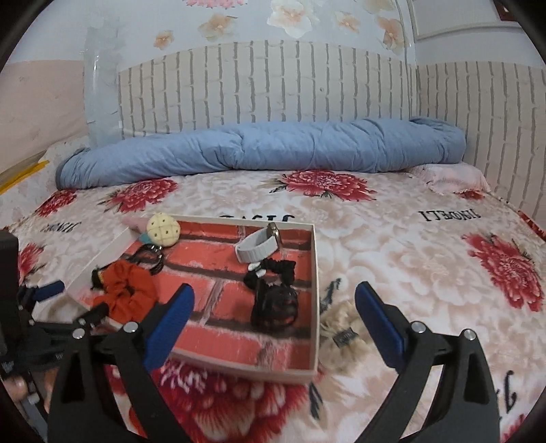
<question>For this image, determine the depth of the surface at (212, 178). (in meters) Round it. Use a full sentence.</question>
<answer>From where the picture was taken, the surface at (212, 178) is about 0.64 m away.</answer>
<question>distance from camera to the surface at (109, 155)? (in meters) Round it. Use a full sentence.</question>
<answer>The surface at (109, 155) is at a depth of 0.66 m.</answer>
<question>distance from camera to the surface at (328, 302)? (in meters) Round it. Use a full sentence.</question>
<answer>The surface at (328, 302) appears at a camera distance of 0.24 m.</answer>
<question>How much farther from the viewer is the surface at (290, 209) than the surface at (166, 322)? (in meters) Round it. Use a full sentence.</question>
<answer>The depth gap between the surface at (166, 322) and the farther surface at (290, 209) is 0.36 m.</answer>
